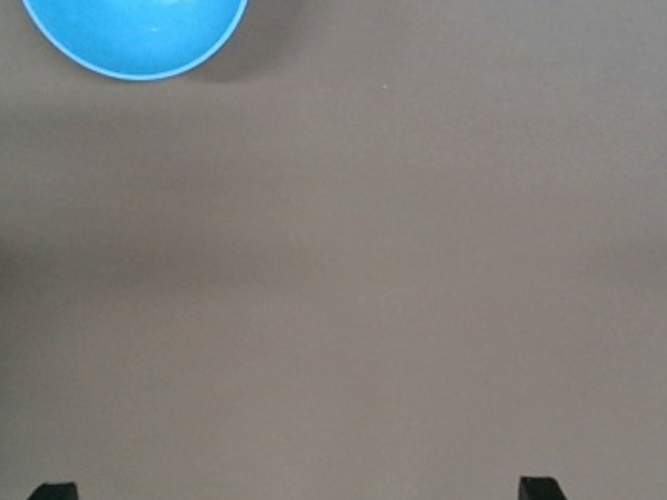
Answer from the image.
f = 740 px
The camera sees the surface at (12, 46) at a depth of 47.6 cm.
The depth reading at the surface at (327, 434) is 57.8 cm.
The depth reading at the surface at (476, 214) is 51.7 cm.
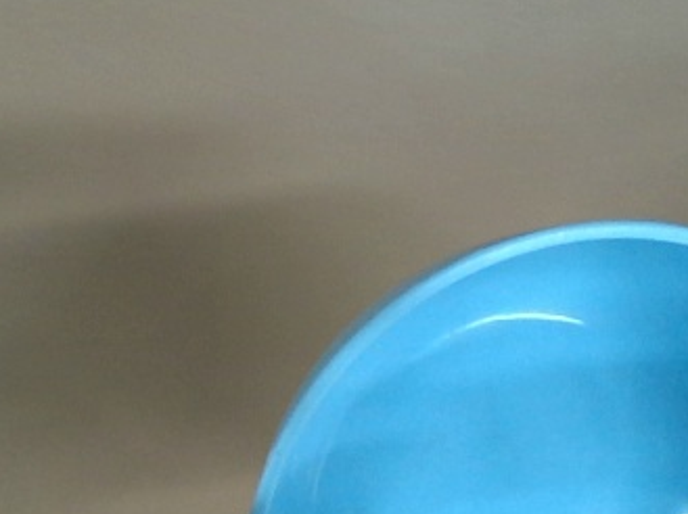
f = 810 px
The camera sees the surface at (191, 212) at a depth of 37.6 cm.
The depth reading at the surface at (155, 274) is 38.3 cm.
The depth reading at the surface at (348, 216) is 38.9 cm.
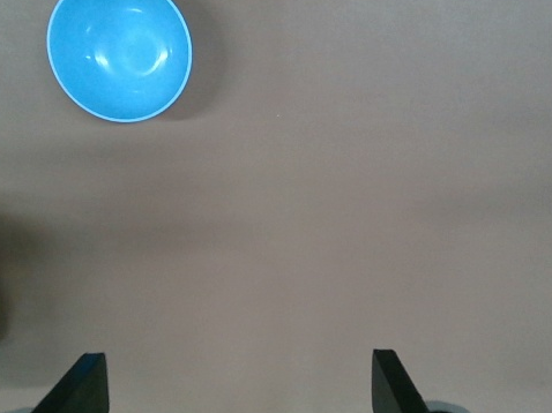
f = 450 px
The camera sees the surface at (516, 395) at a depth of 63.4 cm.
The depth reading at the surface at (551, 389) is 63.4 cm.
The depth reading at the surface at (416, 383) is 61.9 cm.
